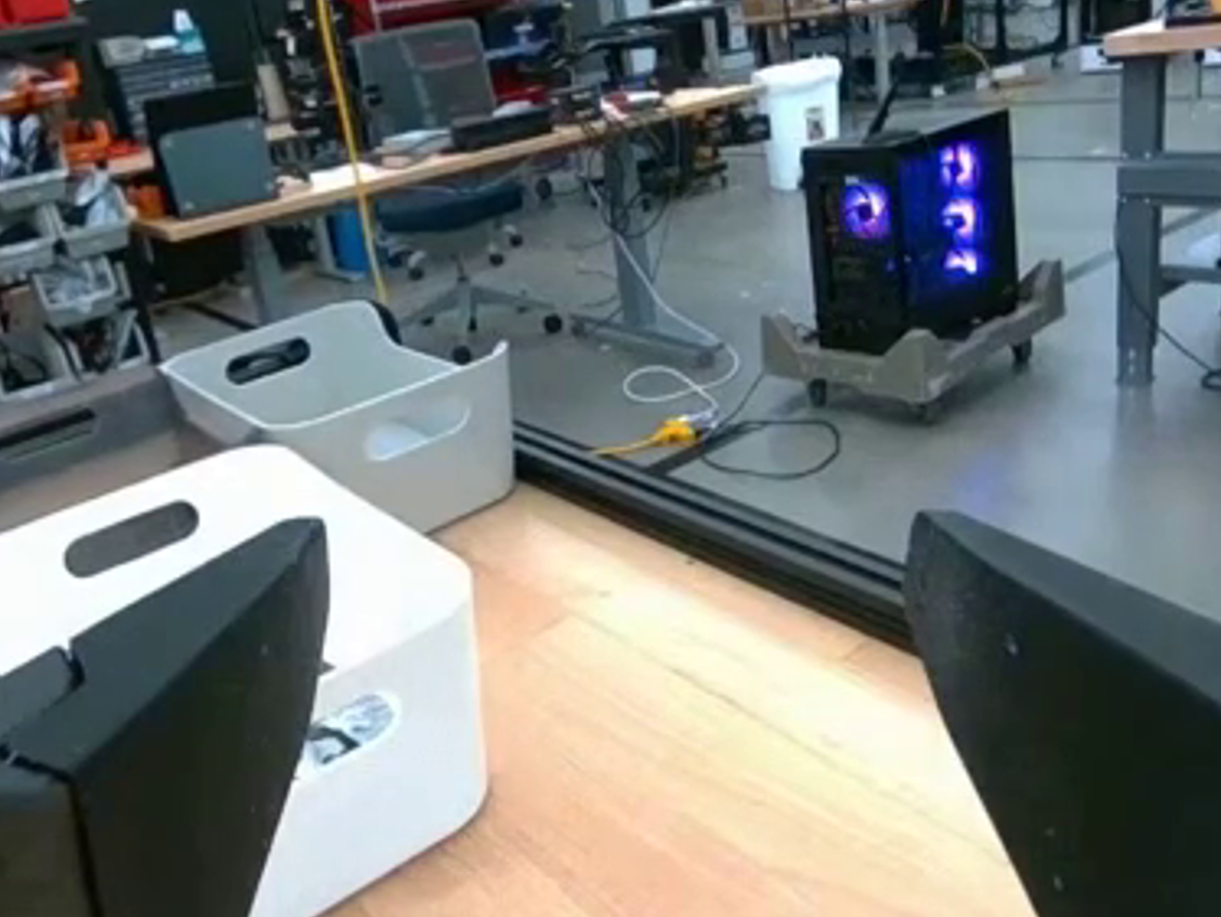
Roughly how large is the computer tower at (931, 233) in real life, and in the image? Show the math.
Physical span: about 53.9 cm
Opposite edges: (809, 245), (1014, 226)
Span in the image = sqrt((1014 - 809)^2 + (245 - 226)^2) = 206 px
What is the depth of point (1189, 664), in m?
0.070
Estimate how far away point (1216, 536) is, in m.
1.792
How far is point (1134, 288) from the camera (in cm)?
238.5
